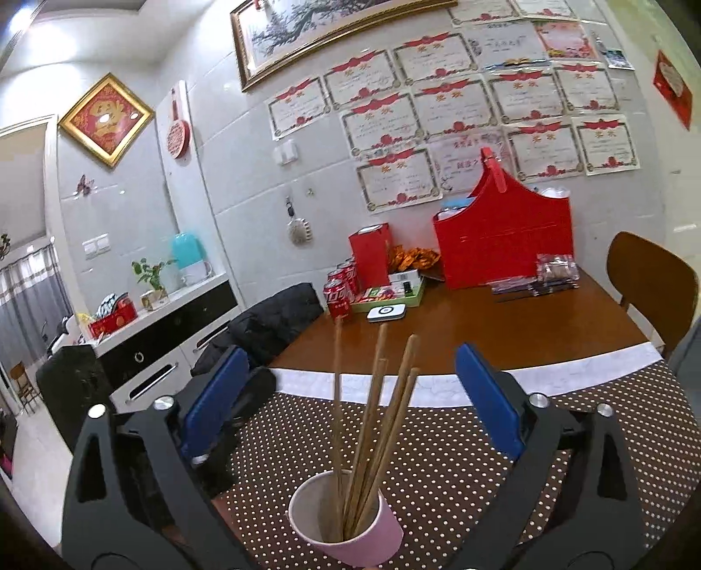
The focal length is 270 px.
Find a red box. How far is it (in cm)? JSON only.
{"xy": [371, 244], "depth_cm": 86.4}
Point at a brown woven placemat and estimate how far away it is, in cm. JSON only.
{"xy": [446, 472], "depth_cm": 24.3}
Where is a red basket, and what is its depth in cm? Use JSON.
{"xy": [495, 240], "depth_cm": 64.7}
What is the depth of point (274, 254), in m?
1.21
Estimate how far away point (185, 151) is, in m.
1.17
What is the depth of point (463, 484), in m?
0.22
